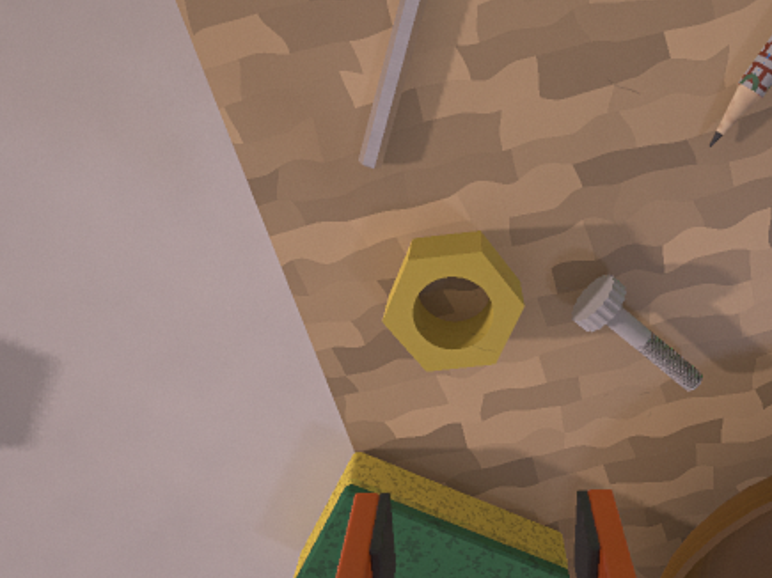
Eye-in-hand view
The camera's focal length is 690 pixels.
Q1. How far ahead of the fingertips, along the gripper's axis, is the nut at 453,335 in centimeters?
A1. 9.0 centimetres

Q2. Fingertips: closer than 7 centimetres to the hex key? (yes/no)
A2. No

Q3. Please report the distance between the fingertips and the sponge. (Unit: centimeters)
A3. 11.6 centimetres

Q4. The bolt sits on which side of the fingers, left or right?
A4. Right

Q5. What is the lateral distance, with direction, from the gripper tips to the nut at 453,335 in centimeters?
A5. 0.9 centimetres left

